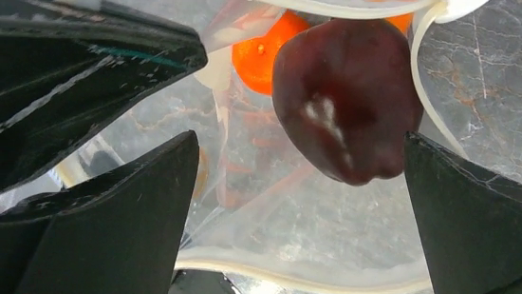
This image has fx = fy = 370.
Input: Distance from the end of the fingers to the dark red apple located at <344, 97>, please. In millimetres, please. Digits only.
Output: 33
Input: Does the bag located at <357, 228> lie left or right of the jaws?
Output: right
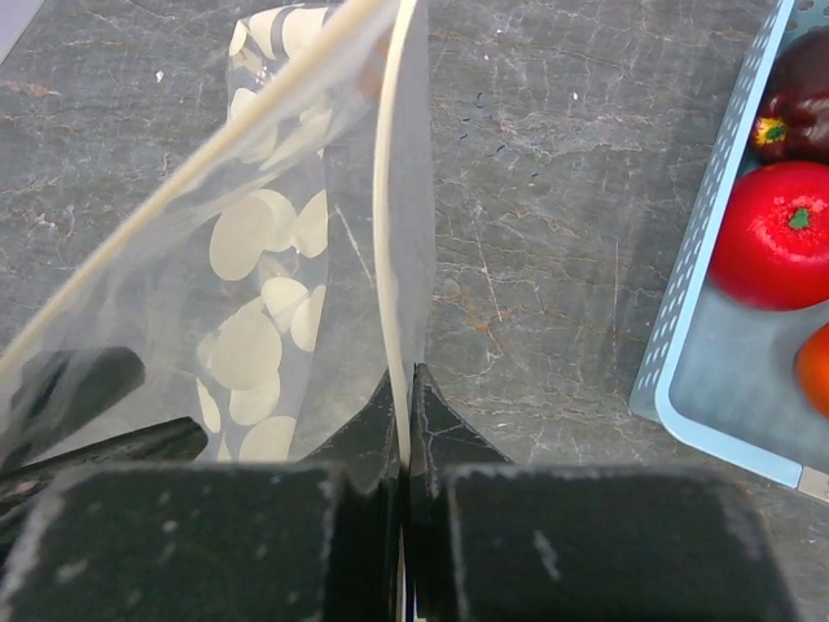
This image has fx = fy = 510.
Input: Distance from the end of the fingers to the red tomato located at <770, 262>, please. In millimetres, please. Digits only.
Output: 211
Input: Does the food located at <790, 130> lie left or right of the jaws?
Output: right
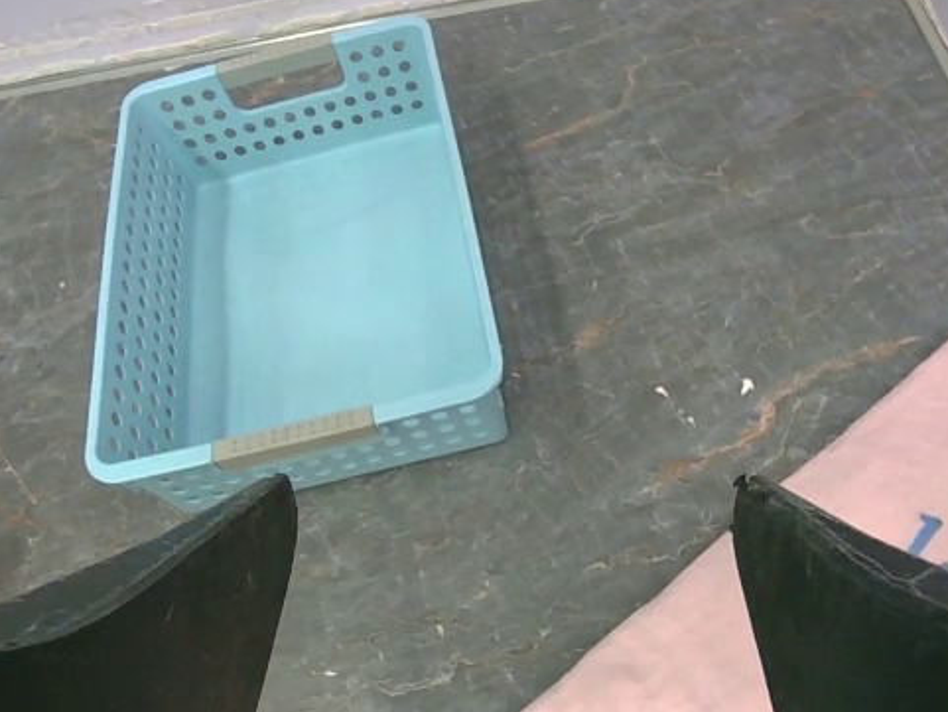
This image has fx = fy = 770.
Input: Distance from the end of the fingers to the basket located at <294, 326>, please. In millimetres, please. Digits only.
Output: 379
